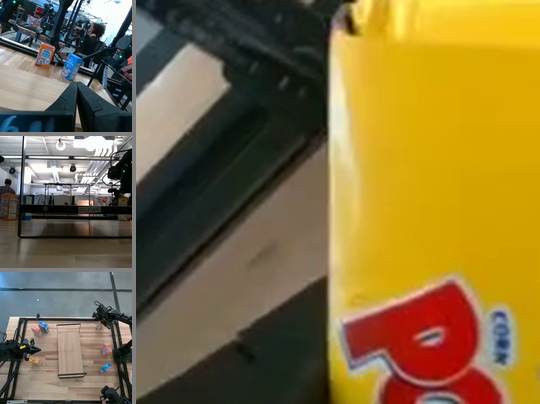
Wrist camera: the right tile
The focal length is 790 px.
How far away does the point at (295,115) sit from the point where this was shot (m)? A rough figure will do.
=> 0.19 m from the camera.
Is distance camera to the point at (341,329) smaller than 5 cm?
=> nope
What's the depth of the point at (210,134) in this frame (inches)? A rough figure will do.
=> Close to 8 in.
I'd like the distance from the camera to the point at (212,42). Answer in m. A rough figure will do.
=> 0.17 m, roughly.
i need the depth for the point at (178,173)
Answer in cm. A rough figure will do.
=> Looks like 21 cm.
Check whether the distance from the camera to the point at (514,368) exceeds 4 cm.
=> yep
